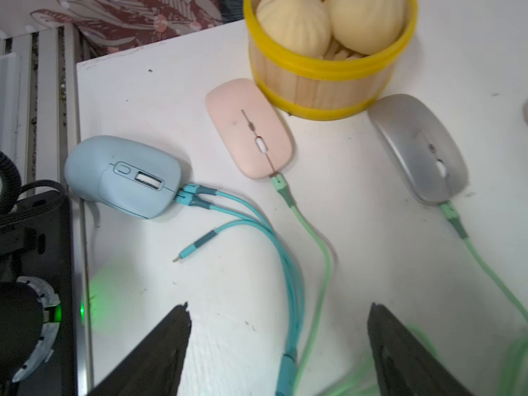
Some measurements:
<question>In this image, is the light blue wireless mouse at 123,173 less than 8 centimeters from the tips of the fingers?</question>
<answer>no</answer>
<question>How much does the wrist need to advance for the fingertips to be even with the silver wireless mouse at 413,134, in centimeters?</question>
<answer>About 15.7 centimeters, forward only.</answer>
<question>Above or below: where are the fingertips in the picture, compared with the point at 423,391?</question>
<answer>In the picture, the fingertips are above the point at 423,391.</answer>
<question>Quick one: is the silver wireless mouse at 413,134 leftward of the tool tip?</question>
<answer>no</answer>
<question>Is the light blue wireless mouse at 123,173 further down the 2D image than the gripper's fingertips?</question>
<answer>No.</answer>
